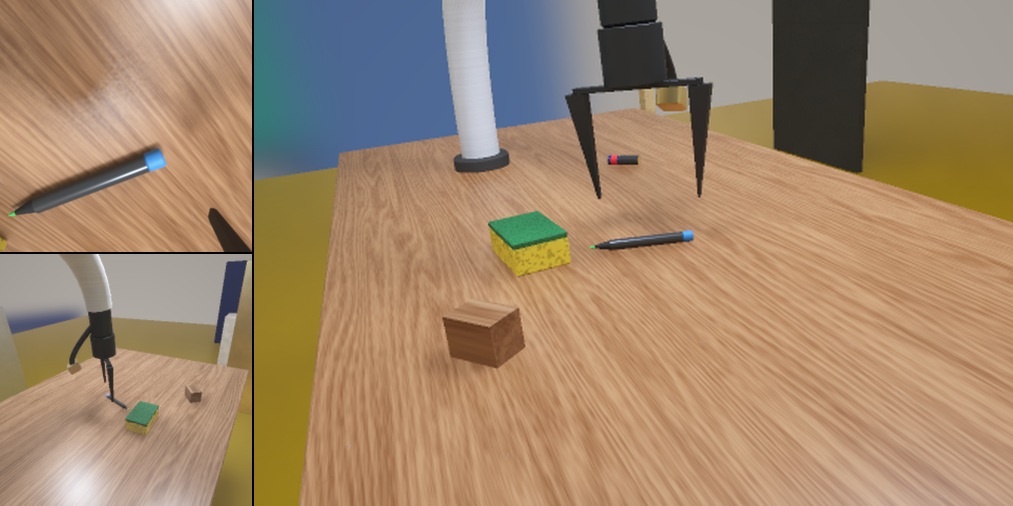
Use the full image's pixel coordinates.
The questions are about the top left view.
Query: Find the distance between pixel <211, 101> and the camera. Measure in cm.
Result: 13.4 cm
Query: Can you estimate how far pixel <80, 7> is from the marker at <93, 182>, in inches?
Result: 3.7 in
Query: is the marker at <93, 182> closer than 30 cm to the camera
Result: Yes
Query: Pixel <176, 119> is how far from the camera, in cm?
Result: 13.7 cm
